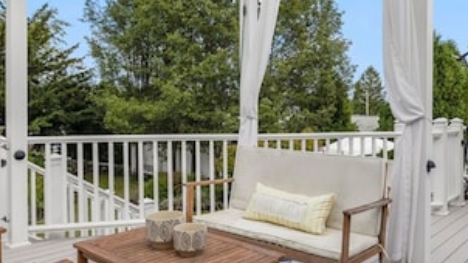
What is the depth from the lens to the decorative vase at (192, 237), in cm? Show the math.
Opposite edges: (189, 222), (189, 256)
Physical size across the line of sight ≈ 17.9 cm
Apparent size = 256 - 222 = 34 px
Focal length ≈ 460 px
Distance = focal length * physical size / apparent size = 460 * 17.9 / 34 = 242.2 cm
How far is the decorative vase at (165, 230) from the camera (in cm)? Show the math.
Opposite edges: (145, 220), (184, 220)
Physical size across the line of sight ≈ 21.6 cm
Apparent size = 184 - 145 = 39 px
Distance = focal length * physical size / apparent size = 460 * 21.6 / 39 = 254.8 cm
